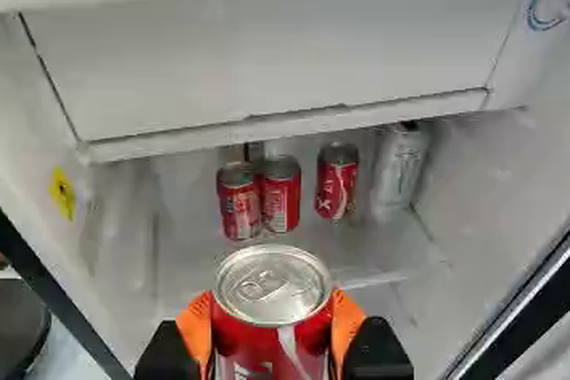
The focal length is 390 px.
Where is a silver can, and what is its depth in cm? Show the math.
Location: (404, 140)
Opposite edges: (373, 164), (419, 175)
Span in the image = √((419 − 373)² + (175 − 164)²) = 47 px
Actual span ≈ 5.9 cm
Distance = focal length × actual span / span in the image = 390 × 5.9 / 47 = 49.0 cm
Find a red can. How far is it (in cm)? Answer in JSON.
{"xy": [272, 289], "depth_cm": 17.7}
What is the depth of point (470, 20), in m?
0.268
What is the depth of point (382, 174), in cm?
51.4
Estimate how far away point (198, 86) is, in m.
0.265
